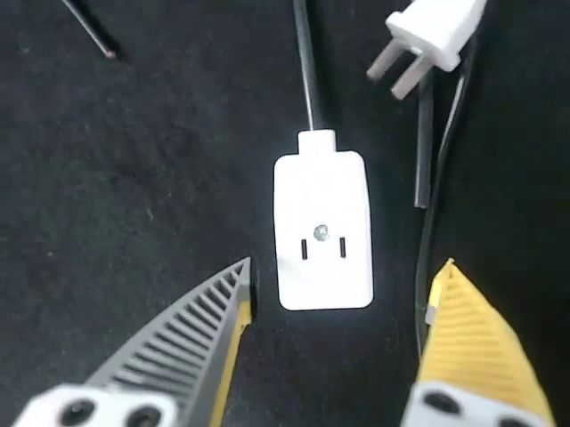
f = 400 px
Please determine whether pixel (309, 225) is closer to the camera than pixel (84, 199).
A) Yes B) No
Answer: A) Yes
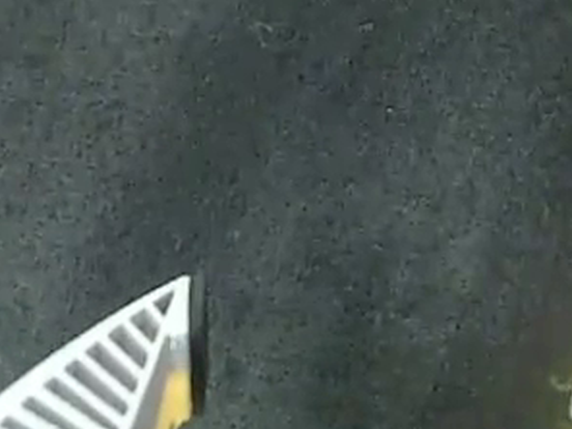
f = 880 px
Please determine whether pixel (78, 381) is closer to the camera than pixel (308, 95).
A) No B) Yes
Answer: B) Yes
